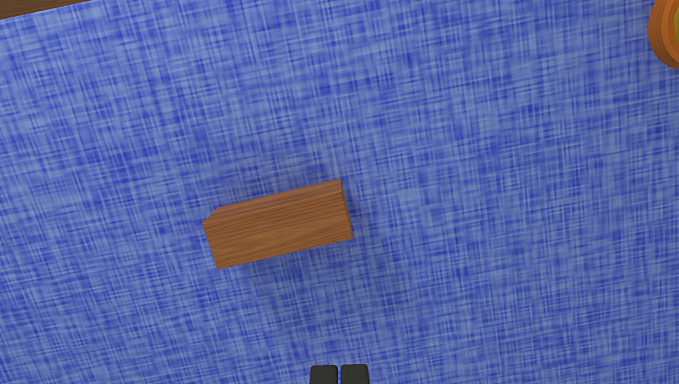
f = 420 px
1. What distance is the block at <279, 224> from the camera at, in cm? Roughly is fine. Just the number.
38
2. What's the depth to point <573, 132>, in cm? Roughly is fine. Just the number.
42
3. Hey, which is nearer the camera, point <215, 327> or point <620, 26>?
point <620, 26>
